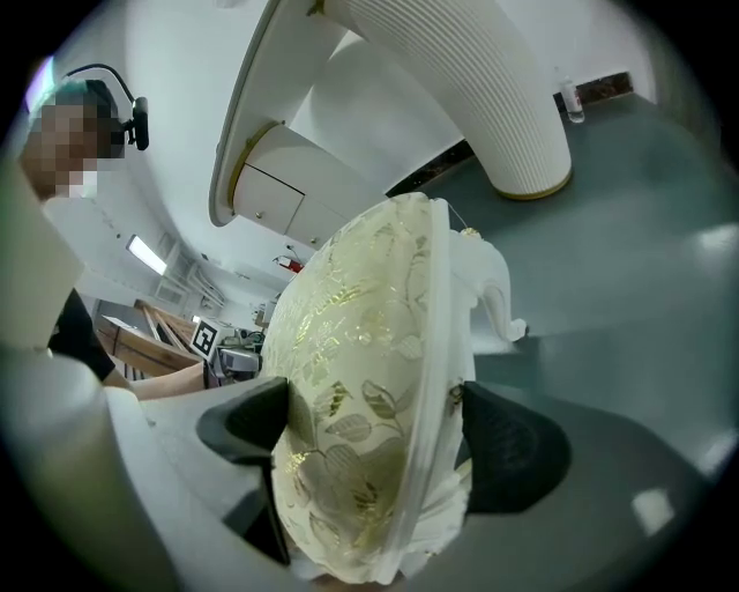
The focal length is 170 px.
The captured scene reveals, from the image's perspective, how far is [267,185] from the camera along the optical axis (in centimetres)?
46.5

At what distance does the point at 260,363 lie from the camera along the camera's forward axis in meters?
0.229

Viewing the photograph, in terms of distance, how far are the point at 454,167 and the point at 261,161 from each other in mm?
860

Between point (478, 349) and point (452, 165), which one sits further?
point (452, 165)

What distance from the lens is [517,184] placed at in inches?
14.58

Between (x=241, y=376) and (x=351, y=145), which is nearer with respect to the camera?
(x=241, y=376)

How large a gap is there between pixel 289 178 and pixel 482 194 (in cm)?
69.6

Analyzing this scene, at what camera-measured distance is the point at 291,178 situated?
481 mm

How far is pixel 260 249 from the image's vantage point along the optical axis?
196.2cm

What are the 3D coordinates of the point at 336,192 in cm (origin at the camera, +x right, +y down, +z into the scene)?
(-11.9, -36.4, 56.3)

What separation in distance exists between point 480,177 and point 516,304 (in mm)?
566

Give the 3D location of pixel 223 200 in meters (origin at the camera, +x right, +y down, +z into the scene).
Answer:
(-0.504, -0.324, 0.451)

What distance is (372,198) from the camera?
0.655m

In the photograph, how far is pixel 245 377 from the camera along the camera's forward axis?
23.2cm

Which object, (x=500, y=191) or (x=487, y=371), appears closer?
(x=487, y=371)

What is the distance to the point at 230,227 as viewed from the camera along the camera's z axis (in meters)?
1.599

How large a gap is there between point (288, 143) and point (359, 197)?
0.318m
